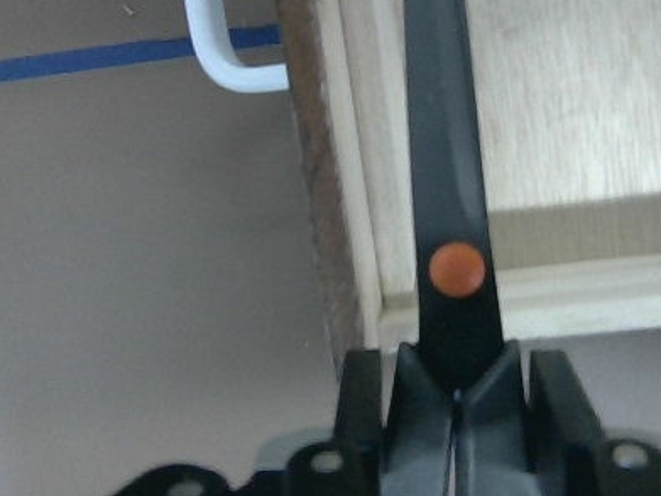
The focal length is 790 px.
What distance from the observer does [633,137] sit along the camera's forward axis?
0.26 metres

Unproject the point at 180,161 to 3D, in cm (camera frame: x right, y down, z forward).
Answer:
(-7.2, -4.2, 38.6)

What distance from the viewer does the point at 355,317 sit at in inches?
8.91

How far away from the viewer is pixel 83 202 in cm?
39.4

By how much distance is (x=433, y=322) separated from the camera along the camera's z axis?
0.15 m

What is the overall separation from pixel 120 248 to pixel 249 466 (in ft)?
0.41

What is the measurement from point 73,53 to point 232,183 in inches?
3.78

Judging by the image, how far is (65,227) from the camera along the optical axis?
1.302 feet

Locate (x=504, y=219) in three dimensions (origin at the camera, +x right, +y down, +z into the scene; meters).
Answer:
(0.061, -0.010, 0.274)

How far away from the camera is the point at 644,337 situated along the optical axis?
380mm

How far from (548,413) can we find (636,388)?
0.917 ft

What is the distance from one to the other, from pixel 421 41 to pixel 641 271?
15.3 centimetres

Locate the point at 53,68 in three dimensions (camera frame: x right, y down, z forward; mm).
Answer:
(-131, -85, 383)

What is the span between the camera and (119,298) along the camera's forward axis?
15.78 inches

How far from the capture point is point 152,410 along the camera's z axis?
1.345 feet

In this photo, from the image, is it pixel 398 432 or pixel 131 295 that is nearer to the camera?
pixel 398 432

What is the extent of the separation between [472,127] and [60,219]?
29.7 cm

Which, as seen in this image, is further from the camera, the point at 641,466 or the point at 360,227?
the point at 360,227

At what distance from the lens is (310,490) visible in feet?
0.35

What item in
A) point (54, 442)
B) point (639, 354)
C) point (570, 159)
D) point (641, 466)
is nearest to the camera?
point (641, 466)

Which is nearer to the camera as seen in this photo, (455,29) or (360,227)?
(455,29)

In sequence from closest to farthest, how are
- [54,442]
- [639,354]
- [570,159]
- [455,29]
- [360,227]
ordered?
[455,29]
[360,227]
[570,159]
[639,354]
[54,442]

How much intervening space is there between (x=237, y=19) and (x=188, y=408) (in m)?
0.19
